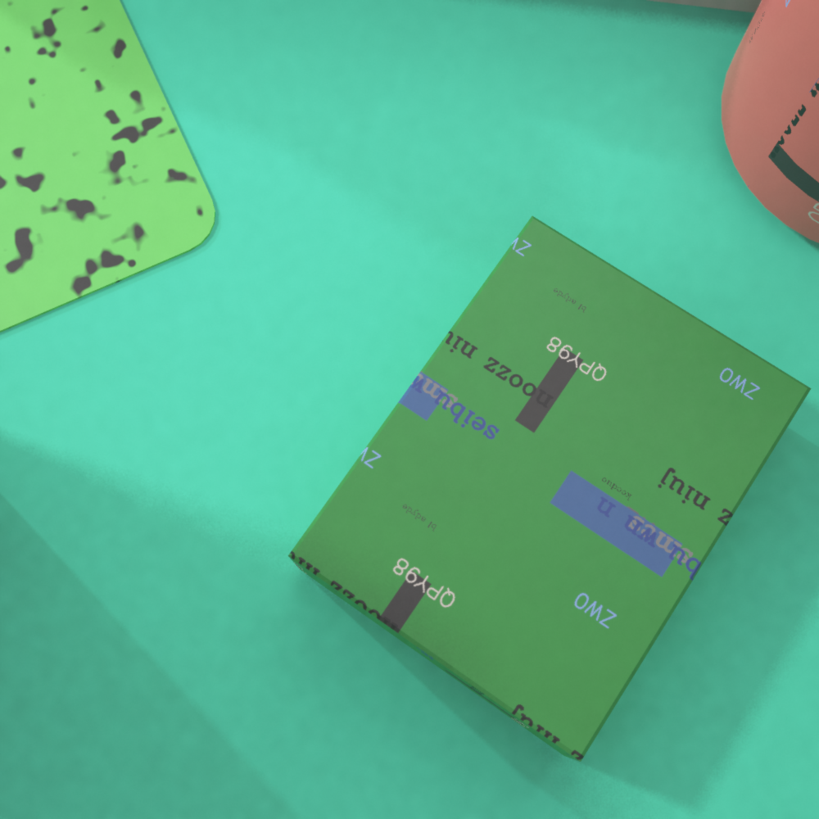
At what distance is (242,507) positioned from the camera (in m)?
0.250

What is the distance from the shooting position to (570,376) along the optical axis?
0.231 metres

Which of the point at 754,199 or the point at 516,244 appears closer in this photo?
the point at 516,244

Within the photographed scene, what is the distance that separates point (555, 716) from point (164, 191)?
6.18 inches

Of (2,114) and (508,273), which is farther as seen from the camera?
(2,114)

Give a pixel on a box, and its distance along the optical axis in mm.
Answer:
[551, 485], 225 mm

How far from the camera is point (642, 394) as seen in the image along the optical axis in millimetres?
230

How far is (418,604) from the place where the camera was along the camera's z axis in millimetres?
219

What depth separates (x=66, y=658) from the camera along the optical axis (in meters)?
0.242

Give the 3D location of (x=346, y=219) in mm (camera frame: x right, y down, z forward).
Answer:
(-16, -47, 269)

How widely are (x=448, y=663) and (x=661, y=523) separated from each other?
5.2cm

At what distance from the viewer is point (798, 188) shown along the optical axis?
248mm

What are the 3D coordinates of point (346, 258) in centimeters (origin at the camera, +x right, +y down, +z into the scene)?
(-1.6, -3.7, 26.6)

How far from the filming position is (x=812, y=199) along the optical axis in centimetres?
24.7

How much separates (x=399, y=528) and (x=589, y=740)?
0.056 metres

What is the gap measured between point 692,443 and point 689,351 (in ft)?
0.067

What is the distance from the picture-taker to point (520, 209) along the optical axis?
270 mm

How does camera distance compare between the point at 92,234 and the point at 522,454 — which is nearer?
the point at 522,454
